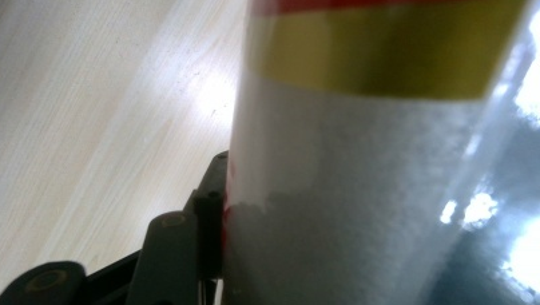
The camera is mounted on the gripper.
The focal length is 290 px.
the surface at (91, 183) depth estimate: 19.6 cm
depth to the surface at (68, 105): 16.8 cm
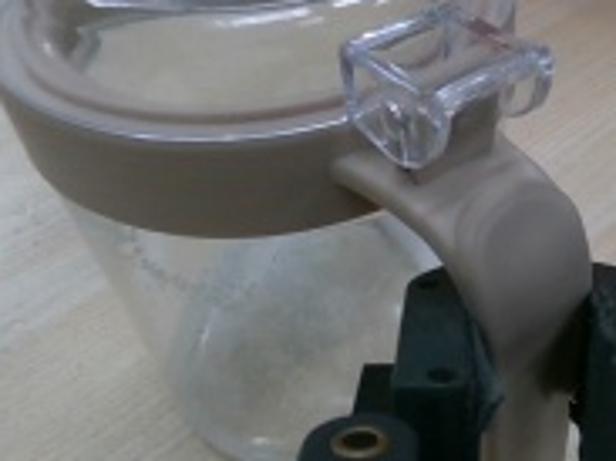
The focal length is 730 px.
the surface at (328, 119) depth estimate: 7.8 cm
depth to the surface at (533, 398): 8.7 cm
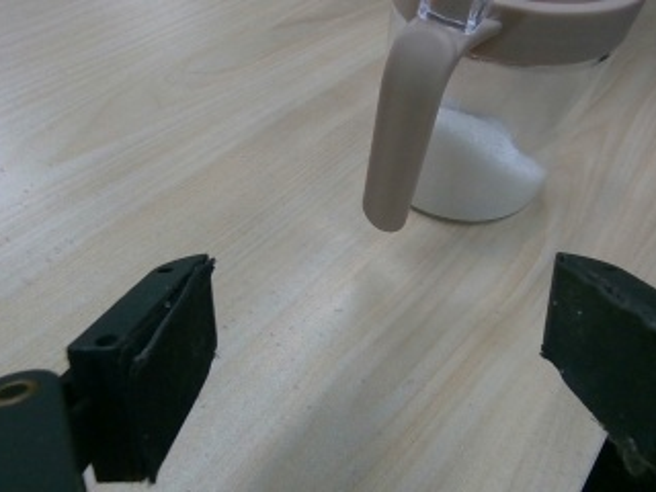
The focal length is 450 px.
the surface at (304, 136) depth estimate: 22.4 cm
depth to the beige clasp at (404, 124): 12.6 cm
